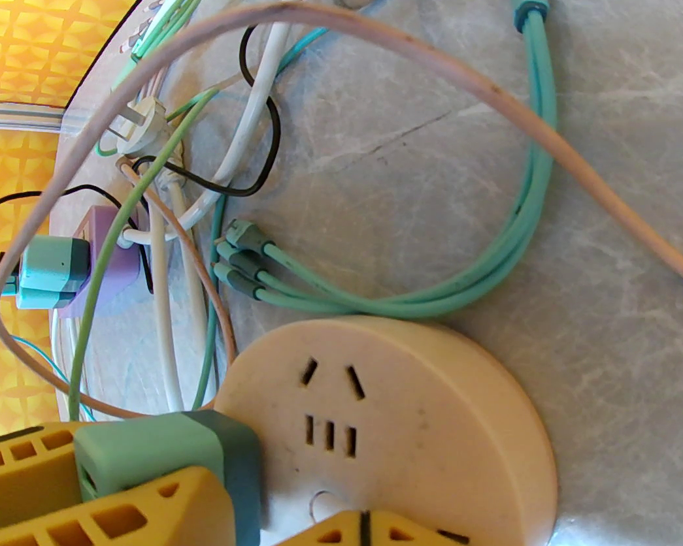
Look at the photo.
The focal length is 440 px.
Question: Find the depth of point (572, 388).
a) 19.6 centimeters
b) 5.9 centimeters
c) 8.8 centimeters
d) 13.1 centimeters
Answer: c)

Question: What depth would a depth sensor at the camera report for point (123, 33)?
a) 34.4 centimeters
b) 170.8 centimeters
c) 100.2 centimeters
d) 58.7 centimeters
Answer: a)

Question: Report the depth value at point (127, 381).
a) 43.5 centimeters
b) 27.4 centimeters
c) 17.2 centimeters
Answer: b)

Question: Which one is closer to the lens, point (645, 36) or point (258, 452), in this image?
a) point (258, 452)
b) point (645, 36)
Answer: b)

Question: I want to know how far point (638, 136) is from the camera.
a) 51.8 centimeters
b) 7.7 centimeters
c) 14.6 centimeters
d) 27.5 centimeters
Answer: b)

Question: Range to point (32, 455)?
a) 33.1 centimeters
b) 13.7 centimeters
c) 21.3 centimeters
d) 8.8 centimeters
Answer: d)

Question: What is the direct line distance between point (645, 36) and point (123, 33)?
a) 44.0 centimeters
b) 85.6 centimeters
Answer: a)

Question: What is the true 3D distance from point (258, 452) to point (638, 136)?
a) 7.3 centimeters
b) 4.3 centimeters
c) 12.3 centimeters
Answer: c)

